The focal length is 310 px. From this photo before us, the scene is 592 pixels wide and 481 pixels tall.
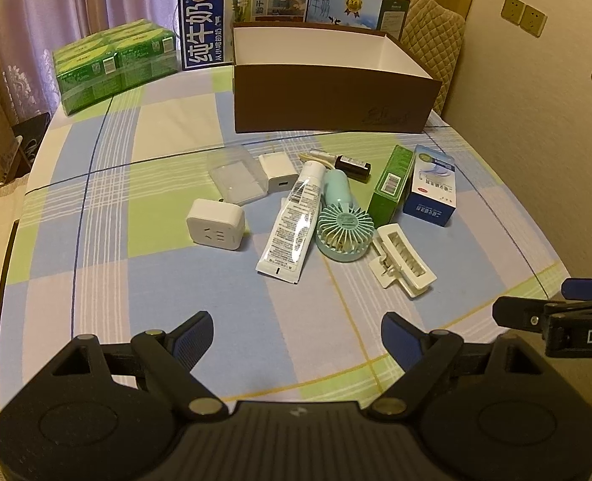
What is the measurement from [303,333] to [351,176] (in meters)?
0.236

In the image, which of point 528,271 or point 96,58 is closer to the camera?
point 528,271

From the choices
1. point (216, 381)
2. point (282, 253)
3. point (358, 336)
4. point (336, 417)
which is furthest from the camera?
point (282, 253)

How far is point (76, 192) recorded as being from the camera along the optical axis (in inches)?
14.73

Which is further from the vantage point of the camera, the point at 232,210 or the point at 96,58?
the point at 96,58

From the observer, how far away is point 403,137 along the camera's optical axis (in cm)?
51.4

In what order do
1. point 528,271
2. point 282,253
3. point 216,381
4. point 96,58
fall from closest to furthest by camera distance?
point 216,381 < point 282,253 < point 528,271 < point 96,58

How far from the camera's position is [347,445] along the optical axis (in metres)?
0.049

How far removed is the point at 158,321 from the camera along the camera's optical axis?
28.5cm

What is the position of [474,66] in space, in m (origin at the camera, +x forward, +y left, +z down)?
(0.941, -0.690, -0.677)

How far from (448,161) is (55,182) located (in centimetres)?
60.5

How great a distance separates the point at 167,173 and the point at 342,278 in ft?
0.910

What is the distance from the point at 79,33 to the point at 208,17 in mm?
1204

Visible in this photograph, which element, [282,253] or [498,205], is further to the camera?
[498,205]

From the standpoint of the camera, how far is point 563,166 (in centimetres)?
69.2

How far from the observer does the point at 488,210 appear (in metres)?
0.427

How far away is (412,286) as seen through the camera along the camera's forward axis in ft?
1.026

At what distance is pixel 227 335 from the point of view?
0.285 m

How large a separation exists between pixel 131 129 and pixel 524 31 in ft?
3.889

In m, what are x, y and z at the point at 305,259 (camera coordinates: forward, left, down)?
(0.344, -0.010, 0.020)

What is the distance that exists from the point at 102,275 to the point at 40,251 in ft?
0.381

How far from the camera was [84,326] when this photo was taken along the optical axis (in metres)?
0.268

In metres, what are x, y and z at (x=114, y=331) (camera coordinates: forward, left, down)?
(0.272, 0.184, 0.092)
